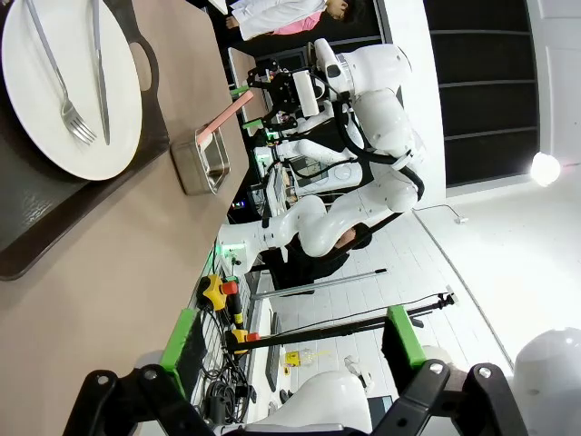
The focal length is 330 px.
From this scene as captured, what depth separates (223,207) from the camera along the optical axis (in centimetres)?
81.2

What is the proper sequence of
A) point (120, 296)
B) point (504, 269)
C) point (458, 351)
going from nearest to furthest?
point (120, 296) < point (458, 351) < point (504, 269)

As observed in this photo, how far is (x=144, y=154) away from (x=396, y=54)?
1.609 feet

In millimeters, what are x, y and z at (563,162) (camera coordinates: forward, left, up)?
(3875, -4325, 964)

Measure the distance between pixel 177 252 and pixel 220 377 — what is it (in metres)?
0.526

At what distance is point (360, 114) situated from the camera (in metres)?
0.640

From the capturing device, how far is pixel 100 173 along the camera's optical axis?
12.20 inches

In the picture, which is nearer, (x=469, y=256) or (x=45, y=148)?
(x=45, y=148)

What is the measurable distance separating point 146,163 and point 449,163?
16.859ft

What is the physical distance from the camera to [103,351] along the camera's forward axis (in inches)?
11.26

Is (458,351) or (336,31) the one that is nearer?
(458,351)

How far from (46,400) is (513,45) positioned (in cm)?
588.9

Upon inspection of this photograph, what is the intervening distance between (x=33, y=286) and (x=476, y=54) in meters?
5.392

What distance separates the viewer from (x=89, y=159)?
0.299 meters

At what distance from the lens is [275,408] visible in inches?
47.88

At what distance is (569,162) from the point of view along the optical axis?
3.710 meters

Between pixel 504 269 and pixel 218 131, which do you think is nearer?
pixel 218 131

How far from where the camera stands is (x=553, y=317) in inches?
96.72

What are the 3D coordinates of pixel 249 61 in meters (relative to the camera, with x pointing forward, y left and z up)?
(2.512, 0.338, 1.346)

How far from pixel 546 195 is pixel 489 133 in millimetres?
1360

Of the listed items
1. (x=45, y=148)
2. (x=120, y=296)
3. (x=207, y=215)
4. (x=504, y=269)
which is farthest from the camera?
(x=504, y=269)

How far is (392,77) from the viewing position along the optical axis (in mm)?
583

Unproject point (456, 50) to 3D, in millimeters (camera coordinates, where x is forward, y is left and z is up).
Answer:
(3920, -2420, 2510)
